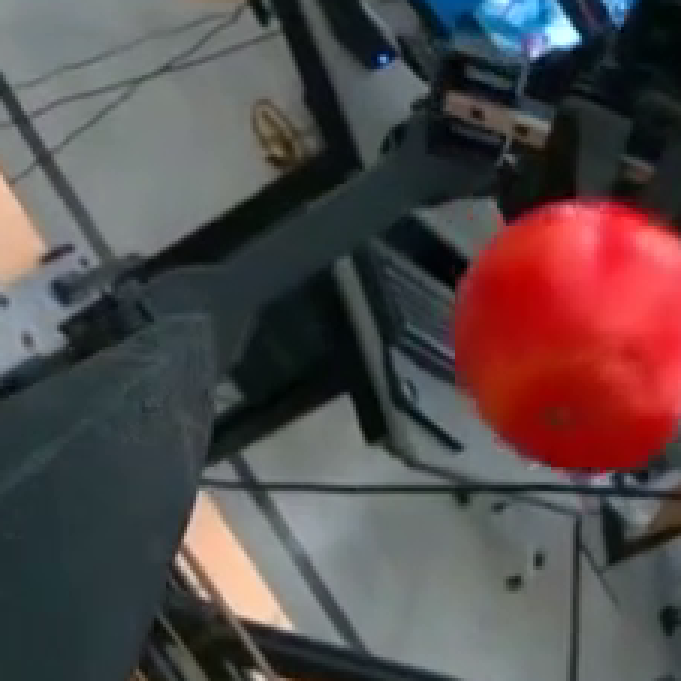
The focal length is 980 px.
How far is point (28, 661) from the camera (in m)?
0.072
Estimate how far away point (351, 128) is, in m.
1.232
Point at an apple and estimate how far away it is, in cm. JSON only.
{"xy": [589, 332], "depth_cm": 26.8}
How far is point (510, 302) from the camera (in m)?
0.277
